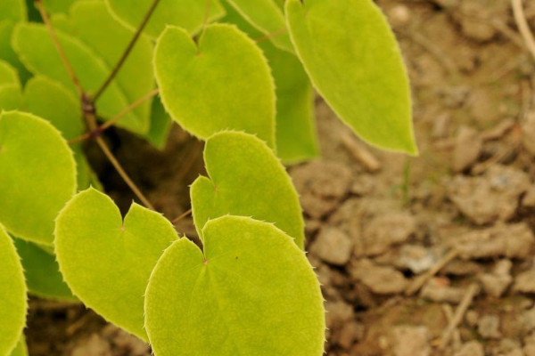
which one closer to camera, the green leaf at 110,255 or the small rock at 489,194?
green leaf
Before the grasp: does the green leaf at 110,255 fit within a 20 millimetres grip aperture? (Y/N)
N
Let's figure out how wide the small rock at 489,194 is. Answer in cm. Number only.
1.8
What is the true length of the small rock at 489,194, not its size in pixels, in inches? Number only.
1.1
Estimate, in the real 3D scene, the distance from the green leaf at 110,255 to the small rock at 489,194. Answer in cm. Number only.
16.0
